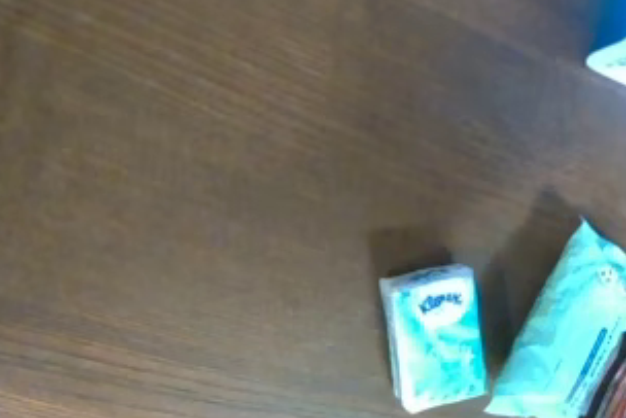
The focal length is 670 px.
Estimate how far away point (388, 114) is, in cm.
40.1
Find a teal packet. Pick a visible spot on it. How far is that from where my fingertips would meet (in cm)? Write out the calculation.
Where the fingertips would meet: at (321, 396), depth ≈ 9.5 cm
Teal packet: at (429, 299), depth ≈ 37.9 cm
Forward = object depth − fingertip depth = 37.9 − 9.5 = 28.4 cm
Right of the fingertips ≈ 5.8 cm
Down from the fingertips ≈ 4.6 cm
Total distance = √(forward² + right² + down²) = √(28.4² + 5.8² + 4.6²) = 29.3 cm
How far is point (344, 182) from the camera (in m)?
0.396
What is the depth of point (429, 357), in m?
0.380
